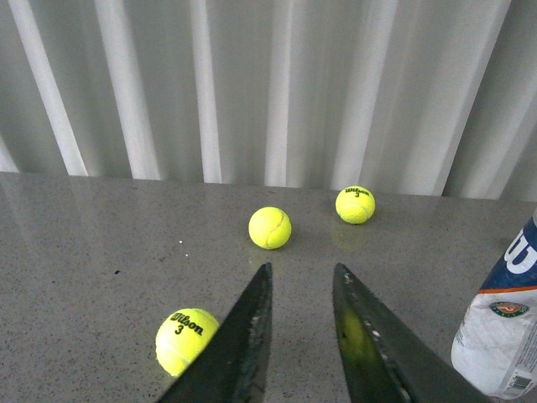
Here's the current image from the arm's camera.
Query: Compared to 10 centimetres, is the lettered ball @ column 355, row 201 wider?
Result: no
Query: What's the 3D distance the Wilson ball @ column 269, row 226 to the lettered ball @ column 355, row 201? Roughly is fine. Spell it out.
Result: seventeen centimetres
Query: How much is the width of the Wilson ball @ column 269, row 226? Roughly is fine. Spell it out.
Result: seven centimetres
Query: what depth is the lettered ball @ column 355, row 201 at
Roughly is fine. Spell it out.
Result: fifty-eight centimetres
